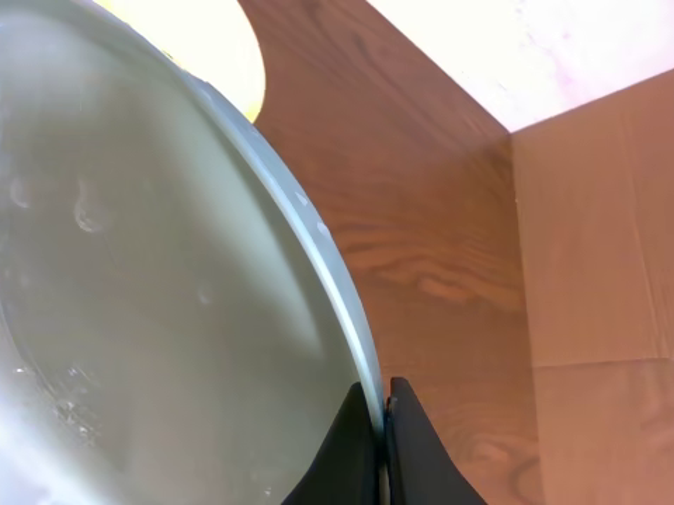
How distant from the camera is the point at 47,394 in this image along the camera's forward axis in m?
0.142

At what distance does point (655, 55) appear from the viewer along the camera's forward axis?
0.621m

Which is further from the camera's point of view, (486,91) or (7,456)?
(486,91)

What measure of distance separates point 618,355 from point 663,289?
105 millimetres

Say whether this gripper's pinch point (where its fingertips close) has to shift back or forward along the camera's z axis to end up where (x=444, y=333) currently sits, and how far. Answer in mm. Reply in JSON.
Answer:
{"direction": "forward", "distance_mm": 428}

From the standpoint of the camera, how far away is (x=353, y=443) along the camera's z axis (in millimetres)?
67

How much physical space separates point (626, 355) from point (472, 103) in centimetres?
44.6

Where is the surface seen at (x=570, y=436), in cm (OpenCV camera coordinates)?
(31.7, 25.0, 59.4)

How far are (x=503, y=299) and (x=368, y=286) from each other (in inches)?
11.25

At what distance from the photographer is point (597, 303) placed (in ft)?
2.032

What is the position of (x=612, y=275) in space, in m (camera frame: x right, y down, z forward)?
(0.390, 0.033, 0.614)

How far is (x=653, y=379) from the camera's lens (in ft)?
1.793

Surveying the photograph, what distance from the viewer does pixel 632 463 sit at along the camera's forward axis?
0.537m

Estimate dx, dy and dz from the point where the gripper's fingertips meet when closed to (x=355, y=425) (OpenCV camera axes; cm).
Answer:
(-0.3, -0.7, -2.2)

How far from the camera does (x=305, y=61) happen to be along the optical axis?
0.477 meters

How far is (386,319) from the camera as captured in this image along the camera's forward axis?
1.513 ft

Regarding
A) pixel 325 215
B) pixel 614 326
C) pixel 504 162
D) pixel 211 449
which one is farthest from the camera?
pixel 504 162

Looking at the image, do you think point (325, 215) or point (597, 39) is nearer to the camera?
point (325, 215)

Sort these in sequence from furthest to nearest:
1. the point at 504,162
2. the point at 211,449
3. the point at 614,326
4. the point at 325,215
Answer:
the point at 504,162, the point at 614,326, the point at 325,215, the point at 211,449

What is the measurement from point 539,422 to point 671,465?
0.161m

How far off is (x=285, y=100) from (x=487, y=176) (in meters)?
0.393

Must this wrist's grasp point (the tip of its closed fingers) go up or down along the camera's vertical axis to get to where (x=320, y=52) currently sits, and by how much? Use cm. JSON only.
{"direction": "up", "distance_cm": 25.3}

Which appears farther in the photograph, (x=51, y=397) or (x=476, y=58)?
(x=476, y=58)

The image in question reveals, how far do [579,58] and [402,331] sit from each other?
0.498 metres

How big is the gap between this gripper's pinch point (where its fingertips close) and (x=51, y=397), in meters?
0.104

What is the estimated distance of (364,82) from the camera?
0.539 m

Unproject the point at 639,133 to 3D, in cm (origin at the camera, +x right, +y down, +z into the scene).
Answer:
(45.1, -17.7, 64.4)
